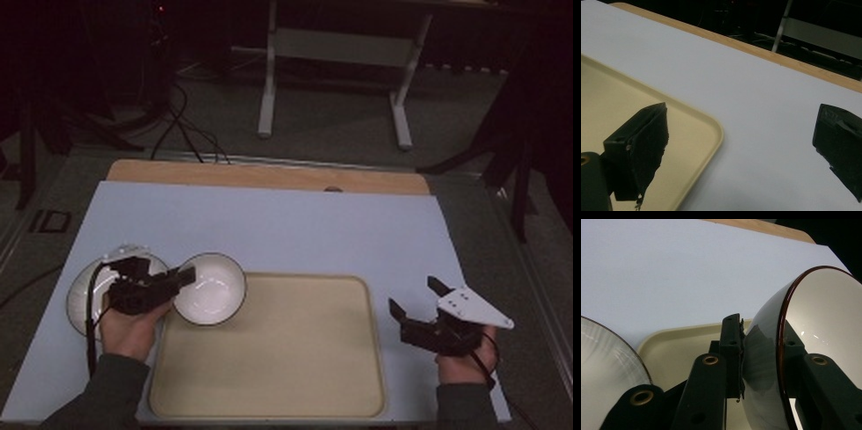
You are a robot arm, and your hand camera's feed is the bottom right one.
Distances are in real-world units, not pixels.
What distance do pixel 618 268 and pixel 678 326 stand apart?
0.331ft

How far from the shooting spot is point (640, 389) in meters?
0.063

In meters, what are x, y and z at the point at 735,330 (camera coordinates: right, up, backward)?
(0.007, -0.003, -0.093)

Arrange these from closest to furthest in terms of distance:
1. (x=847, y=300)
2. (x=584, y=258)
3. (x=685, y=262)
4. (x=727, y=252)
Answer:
(x=847, y=300)
(x=584, y=258)
(x=685, y=262)
(x=727, y=252)

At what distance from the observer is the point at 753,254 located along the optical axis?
0.370 meters

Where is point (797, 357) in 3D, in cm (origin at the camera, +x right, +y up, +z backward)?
(3.1, -1.4, -7.6)

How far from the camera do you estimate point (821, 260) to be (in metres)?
0.496

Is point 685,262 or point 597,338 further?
point 685,262

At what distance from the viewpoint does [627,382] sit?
0.157 metres

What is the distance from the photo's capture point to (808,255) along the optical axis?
1.560 feet

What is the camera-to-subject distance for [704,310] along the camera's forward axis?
0.247 m

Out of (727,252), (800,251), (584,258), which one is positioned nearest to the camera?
(584,258)

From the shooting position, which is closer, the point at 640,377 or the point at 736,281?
the point at 640,377

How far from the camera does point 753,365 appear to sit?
8.6 cm

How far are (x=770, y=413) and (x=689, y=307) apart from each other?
18.6 cm

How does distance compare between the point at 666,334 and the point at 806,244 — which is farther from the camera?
the point at 806,244

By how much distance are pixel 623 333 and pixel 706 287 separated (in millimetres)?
124

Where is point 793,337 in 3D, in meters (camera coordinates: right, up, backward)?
(0.033, -0.006, -0.085)

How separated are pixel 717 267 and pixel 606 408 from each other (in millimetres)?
233

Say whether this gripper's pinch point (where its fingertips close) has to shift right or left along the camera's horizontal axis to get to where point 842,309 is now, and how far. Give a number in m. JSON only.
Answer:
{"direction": "right", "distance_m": 0.087}

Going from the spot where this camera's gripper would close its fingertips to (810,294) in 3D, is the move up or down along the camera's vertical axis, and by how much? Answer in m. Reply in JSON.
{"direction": "up", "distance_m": 0.032}

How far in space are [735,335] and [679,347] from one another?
0.126 meters

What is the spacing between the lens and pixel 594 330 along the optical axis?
0.159 metres

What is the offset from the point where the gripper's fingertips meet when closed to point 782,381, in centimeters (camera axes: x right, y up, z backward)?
(0.4, -1.3, 4.4)

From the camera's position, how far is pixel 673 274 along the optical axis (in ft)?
0.856

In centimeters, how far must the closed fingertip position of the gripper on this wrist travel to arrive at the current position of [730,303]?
16.5

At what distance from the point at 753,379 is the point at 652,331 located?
0.490 ft
